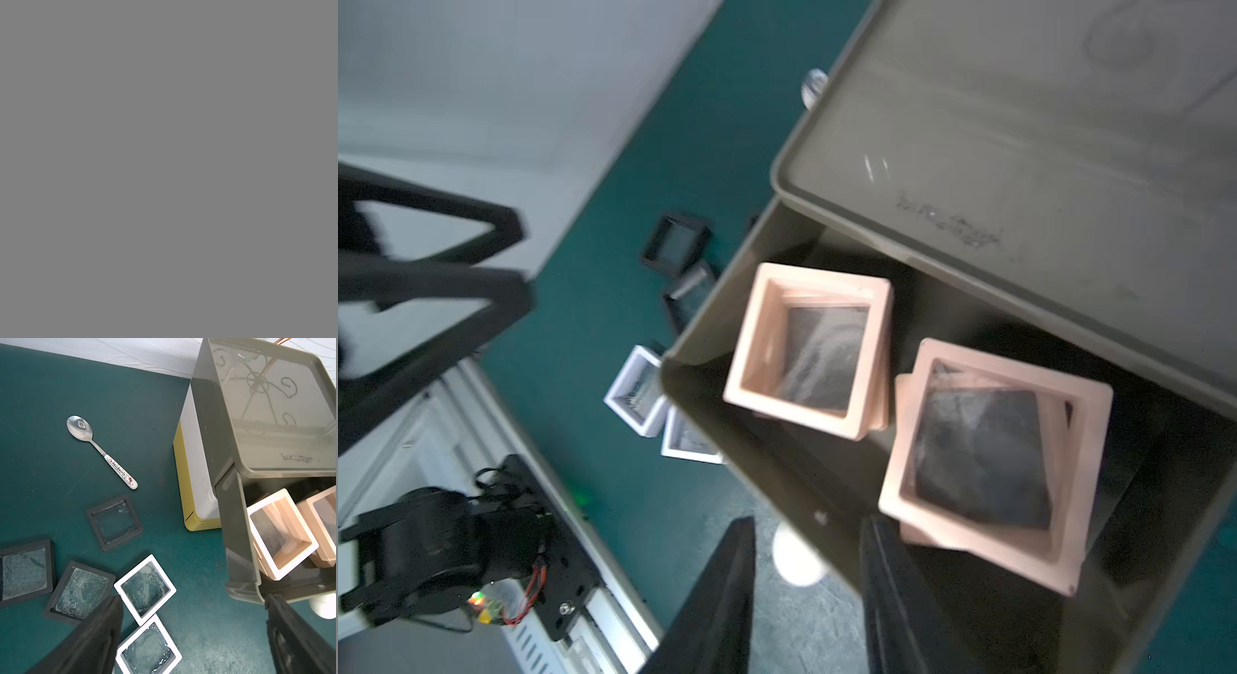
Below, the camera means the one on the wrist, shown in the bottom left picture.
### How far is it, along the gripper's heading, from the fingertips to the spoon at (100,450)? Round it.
30 centimeters

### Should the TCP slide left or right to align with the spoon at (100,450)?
Left

